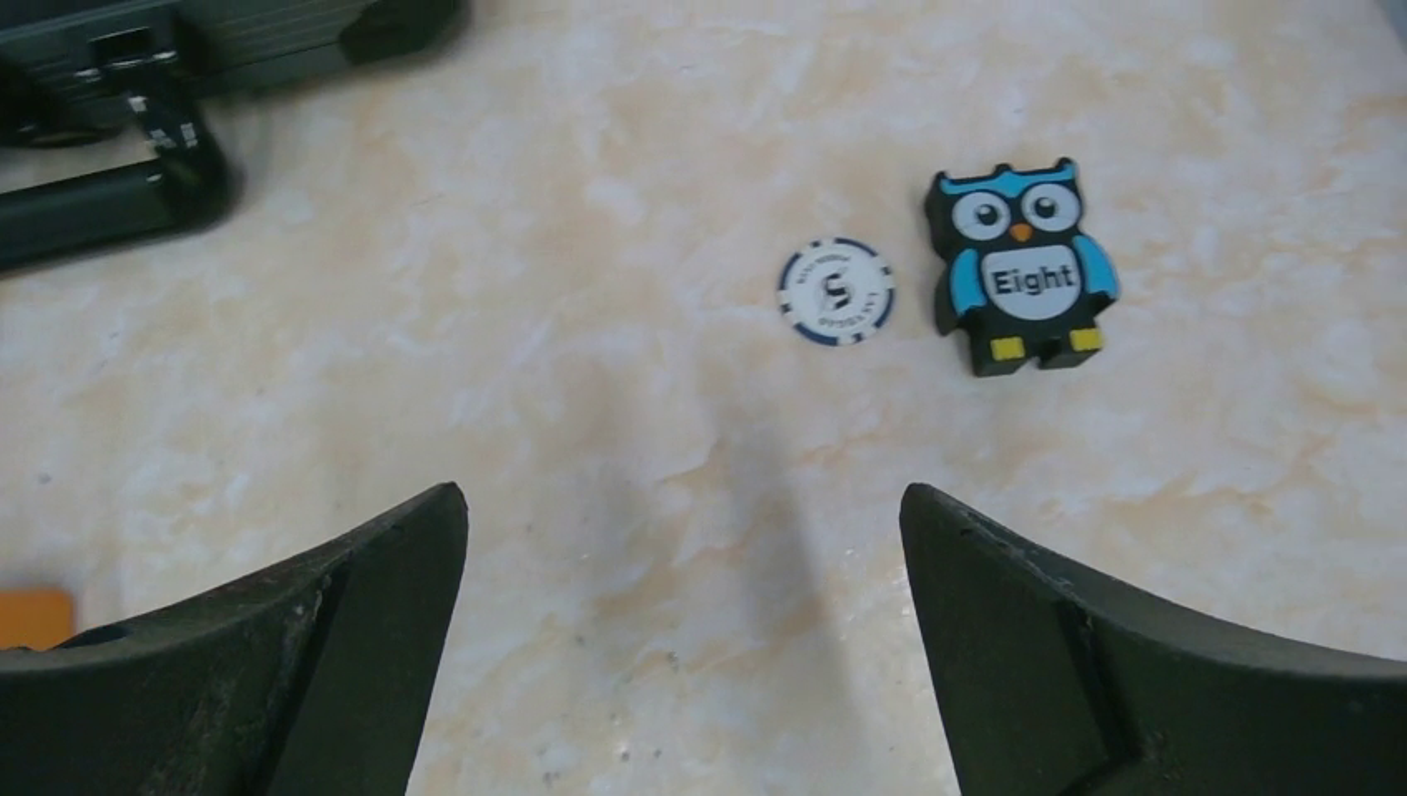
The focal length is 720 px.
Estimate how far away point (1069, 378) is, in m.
0.241
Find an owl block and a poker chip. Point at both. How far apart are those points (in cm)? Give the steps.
Owl block: pixel (1021, 266), depth ≈ 23.3 cm
Poker chip: pixel (838, 291), depth ≈ 25.2 cm
Offset in the image plane ≈ 5.6 cm
Depth offset = 25.2 - 23.3 = 1.9 cm
Straight-line distance = sqrt(offset in the image plane^2 + depth offset^2) = sqrt(5.6^2 + 1.9^2) = 5.9 cm
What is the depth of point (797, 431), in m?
0.243
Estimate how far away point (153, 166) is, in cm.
25.6
